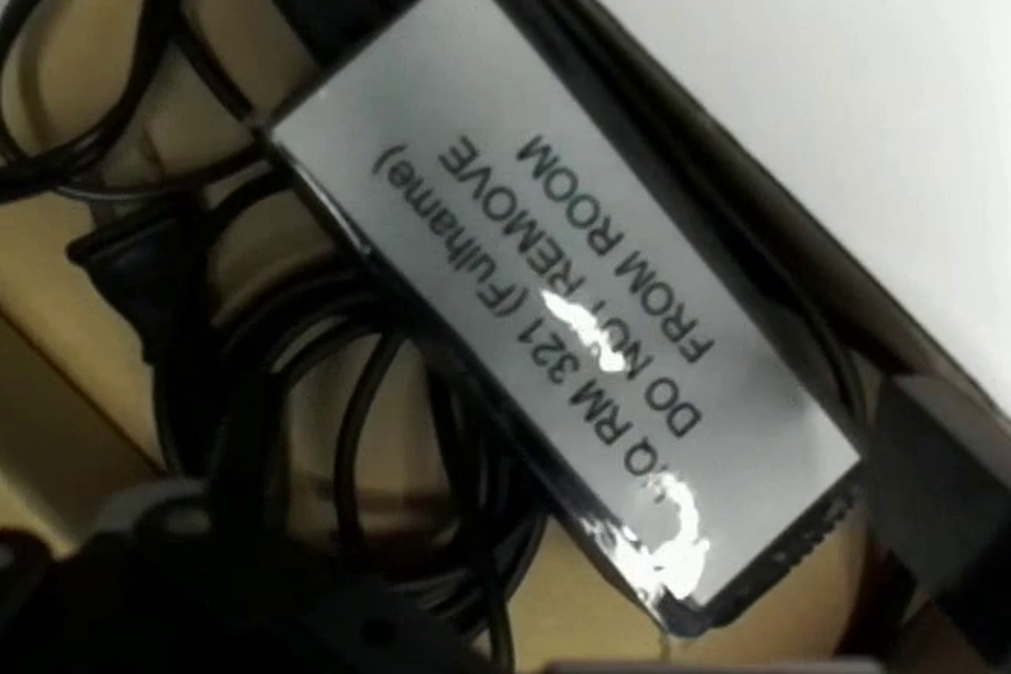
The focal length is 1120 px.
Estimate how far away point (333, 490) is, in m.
0.221
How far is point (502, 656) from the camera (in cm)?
21.8
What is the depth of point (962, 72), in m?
0.207
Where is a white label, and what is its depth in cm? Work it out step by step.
Pixel: (447, 144)
Edge pixels: (367, 48), (766, 546)
Size in pixels = √((766 − 367)² + (546 − 48)²) = 638 px
True size ≈ 10.2 cm
Distance from the camera = focal length × true size ÷ size in pixels = 1120 × 10.2 ÷ 638 = 17.9 cm
